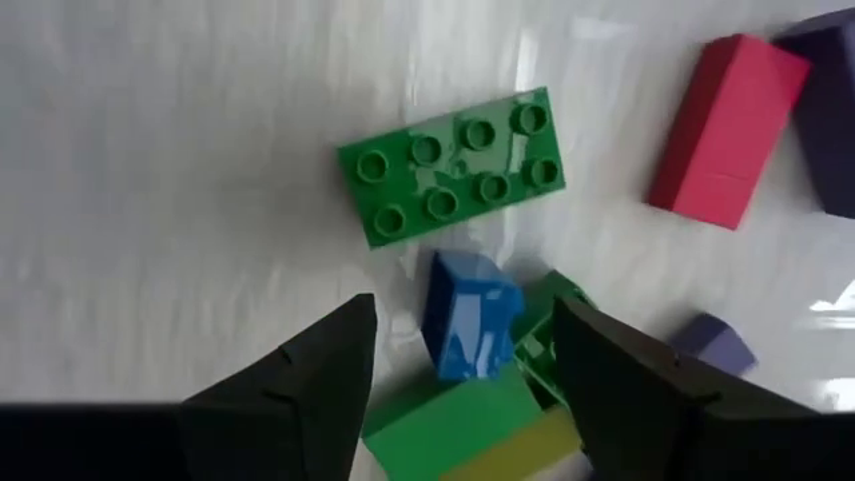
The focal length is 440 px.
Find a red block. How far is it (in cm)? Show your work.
Position in the image: (750, 75)
Edges: (687, 215), (764, 42)
Size in pixels = √((764 - 687)² + (215 - 42)²) = 189 px
True size ≈ 6.0 cm
Depth = focal length × true size / size in pixels = 440 × 6.0 / 189 = 14.0 cm
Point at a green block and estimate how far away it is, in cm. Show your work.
Position in the image: (458, 166)
Edges: (354, 199), (555, 136)
Size in pixels = √((555 - 354)² + (199 - 136)²) = 211 px
True size ≈ 6.3 cm
Depth = focal length × true size / size in pixels = 440 × 6.3 / 211 = 13.1 cm
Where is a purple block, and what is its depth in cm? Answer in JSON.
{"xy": [708, 340], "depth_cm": 16.7}
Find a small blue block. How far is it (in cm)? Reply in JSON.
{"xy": [473, 306], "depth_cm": 13.0}
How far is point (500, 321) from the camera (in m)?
0.131
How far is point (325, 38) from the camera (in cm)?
13.2
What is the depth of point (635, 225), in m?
0.164
